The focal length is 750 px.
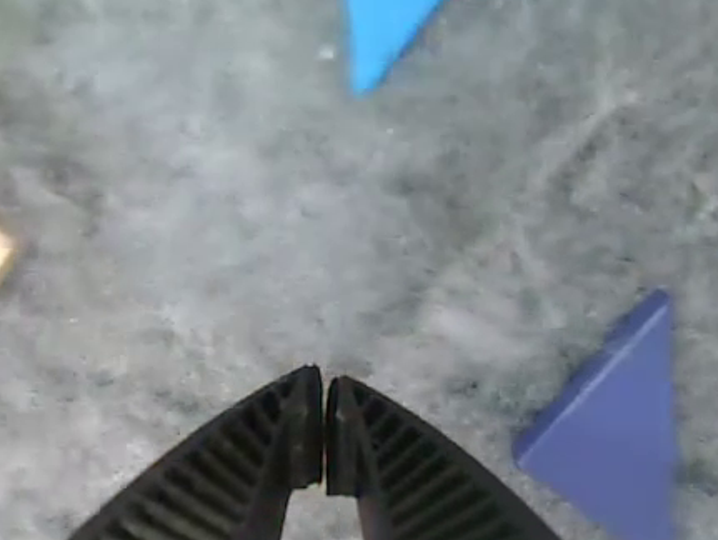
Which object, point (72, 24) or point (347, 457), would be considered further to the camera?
point (72, 24)

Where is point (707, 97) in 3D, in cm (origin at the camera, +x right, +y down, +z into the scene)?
(6.9, -3.4, 14.8)

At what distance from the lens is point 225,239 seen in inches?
6.18

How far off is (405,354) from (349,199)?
0.036 m

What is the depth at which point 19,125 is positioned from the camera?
15.0 centimetres

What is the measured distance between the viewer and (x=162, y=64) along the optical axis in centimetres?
14.7

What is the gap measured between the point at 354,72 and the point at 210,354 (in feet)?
0.220

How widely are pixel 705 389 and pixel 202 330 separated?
0.368 feet

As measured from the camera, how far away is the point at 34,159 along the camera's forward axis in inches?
5.99

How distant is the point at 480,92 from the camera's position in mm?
148

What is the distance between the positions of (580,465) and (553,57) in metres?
0.088

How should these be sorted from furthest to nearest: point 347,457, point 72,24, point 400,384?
1. point 400,384
2. point 72,24
3. point 347,457

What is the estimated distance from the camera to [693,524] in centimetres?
17.6

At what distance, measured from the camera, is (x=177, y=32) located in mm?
145

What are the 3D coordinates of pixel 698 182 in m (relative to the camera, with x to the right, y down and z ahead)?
(0.070, -0.018, 0.153)

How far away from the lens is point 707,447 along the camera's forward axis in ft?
0.559

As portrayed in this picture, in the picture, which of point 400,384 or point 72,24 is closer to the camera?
point 72,24
